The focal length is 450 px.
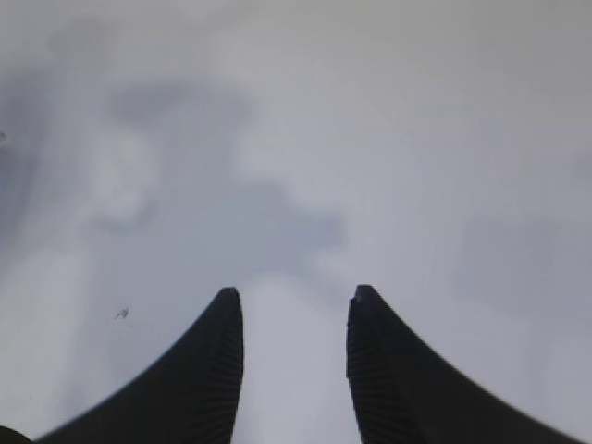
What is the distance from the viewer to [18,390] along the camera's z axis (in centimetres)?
27.0

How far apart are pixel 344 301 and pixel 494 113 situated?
176 millimetres

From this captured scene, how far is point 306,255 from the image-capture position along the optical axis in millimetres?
300

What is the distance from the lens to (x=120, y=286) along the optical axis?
0.29 m

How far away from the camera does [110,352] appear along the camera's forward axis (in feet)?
0.91

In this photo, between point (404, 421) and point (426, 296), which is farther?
point (426, 296)

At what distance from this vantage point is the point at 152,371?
0.08 meters

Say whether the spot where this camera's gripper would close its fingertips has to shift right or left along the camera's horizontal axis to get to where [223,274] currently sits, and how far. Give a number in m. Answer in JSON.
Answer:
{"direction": "left", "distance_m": 0.047}

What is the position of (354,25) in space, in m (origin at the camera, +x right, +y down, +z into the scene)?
(0.043, -0.134, 0.339)

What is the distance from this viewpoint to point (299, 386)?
283 mm

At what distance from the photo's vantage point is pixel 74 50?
31.7 centimetres

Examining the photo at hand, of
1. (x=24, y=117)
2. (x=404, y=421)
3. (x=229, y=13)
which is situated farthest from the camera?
(x=229, y=13)

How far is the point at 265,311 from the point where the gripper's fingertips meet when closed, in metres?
0.18

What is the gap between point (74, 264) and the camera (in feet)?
0.94

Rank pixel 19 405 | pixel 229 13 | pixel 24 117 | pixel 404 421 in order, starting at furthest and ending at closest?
pixel 229 13, pixel 24 117, pixel 19 405, pixel 404 421

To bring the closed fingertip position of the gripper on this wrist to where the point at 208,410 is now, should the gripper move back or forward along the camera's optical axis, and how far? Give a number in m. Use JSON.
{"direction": "back", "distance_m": 0.042}

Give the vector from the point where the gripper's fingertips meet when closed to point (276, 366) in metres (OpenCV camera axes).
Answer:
(-0.012, 0.076, 0.164)

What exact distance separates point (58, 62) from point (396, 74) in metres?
0.24

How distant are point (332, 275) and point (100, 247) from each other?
0.15m

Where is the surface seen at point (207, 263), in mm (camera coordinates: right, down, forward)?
(-58, 38, 294)

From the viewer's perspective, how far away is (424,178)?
0.32m

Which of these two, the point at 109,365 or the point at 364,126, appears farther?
the point at 364,126

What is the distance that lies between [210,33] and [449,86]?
17.8 centimetres

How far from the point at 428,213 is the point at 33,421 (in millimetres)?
277

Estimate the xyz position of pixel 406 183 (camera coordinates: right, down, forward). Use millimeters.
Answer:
(76, -15, 316)

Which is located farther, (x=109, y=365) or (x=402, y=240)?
(x=402, y=240)

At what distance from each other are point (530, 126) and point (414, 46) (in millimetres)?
102
